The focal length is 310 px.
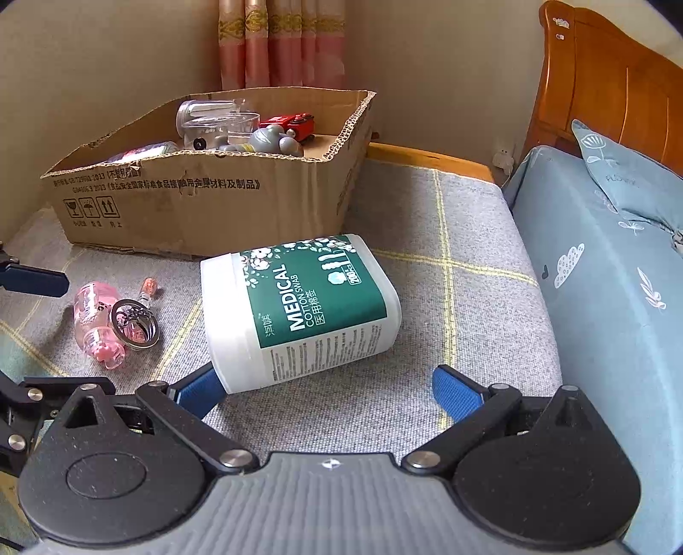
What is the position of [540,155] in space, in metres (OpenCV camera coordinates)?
(0.681, -0.445, 0.796)

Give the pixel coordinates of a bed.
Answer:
(620, 298)

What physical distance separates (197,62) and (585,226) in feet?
3.009

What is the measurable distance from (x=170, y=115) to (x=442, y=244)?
35.0 cm

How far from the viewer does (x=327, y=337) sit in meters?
0.126

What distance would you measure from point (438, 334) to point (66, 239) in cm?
33.0

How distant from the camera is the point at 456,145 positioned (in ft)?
3.707

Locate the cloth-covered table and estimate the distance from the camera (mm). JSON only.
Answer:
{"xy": [469, 274], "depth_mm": 205}

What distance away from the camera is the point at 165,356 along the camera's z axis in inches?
6.11

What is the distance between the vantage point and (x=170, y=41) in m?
0.406

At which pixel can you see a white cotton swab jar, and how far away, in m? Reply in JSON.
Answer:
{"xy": [299, 311], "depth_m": 0.124}

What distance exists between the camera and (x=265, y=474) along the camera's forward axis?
0.166 ft

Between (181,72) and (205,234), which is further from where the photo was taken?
(181,72)

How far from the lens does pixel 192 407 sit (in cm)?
9.8

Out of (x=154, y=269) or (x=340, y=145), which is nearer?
(x=340, y=145)

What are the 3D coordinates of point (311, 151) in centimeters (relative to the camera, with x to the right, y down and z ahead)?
(-1.9, -14.8, 31.3)

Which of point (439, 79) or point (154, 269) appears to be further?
point (439, 79)

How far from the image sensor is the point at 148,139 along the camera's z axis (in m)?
0.293

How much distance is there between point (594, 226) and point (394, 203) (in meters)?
0.561

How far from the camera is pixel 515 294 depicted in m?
0.192
